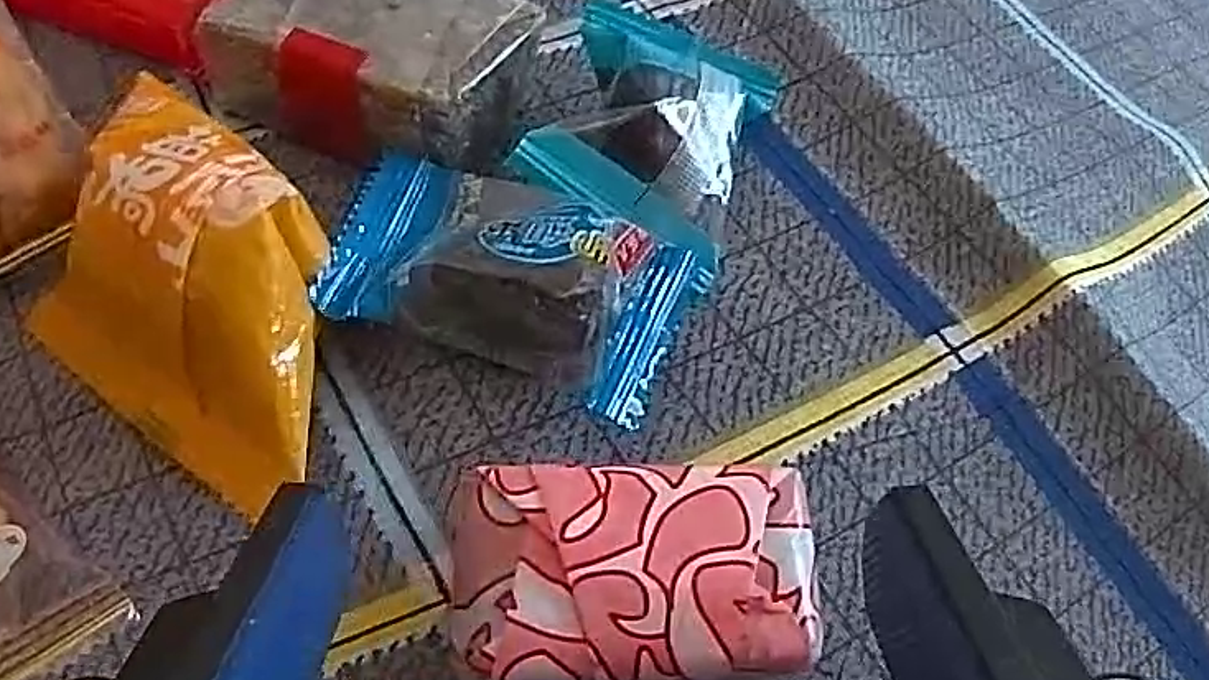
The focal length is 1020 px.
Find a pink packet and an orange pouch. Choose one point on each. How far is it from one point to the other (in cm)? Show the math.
Pink packet: at (633, 582), depth ≈ 12.9 cm
Orange pouch: at (186, 293), depth ≈ 14.6 cm
Difference in the image plane ≈ 7.7 cm
Depth difference = 14.6 - 12.9 = 1.7 cm
Total distance = √(difference in the image plane² + depth difference²) = √(7.7² + 1.7²) = 7.9 cm
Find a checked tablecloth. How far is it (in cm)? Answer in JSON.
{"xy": [1109, 46], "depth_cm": 26.1}
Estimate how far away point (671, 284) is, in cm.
18.1
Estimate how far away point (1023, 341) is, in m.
0.190
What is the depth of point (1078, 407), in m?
0.182
